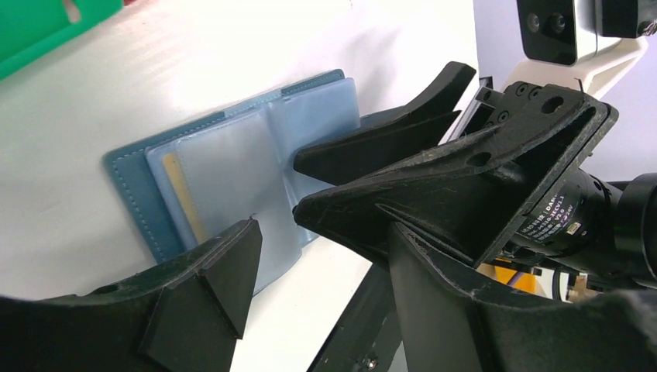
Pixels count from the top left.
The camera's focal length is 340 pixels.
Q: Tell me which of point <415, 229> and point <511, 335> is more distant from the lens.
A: Point <415, 229>.
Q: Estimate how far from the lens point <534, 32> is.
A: 173 millimetres.
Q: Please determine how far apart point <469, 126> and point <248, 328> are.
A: 176 millimetres.
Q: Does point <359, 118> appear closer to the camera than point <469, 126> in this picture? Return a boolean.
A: False
